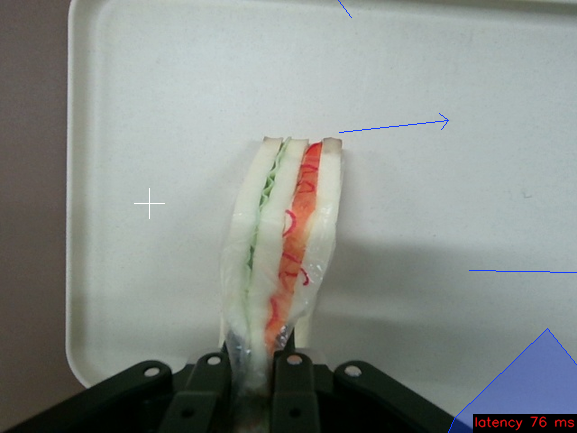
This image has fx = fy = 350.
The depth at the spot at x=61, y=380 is 0.240 m.
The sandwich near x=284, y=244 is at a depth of 0.142 m.
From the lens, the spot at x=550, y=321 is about 0.223 m away.
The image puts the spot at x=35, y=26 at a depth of 0.213 m.
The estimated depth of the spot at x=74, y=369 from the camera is 0.232 m.
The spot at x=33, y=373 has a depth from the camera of 0.240 m.
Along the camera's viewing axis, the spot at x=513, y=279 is 0.221 m out.
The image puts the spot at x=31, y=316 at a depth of 0.235 m.
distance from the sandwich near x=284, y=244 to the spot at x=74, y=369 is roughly 0.190 m
